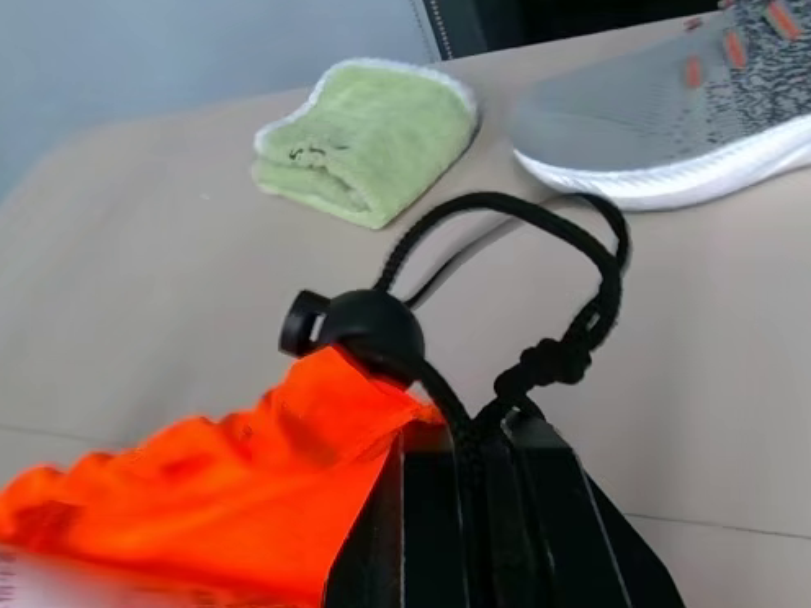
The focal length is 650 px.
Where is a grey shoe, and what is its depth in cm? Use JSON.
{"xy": [810, 74], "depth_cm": 29.6}
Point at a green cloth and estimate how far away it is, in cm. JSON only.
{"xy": [381, 128], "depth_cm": 43.9}
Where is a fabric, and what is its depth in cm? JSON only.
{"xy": [242, 500], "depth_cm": 12.2}
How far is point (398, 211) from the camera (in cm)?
41.9
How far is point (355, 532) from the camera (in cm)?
7.1
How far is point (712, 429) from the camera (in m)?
0.275
